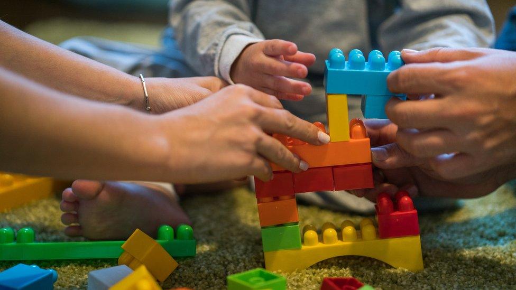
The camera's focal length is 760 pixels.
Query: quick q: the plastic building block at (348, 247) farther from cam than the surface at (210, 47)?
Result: no
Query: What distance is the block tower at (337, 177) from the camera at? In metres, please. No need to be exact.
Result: Around 0.60 m.
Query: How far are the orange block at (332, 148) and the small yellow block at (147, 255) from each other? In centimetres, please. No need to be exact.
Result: Estimated: 17 cm.
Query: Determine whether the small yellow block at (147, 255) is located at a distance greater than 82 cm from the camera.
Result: no
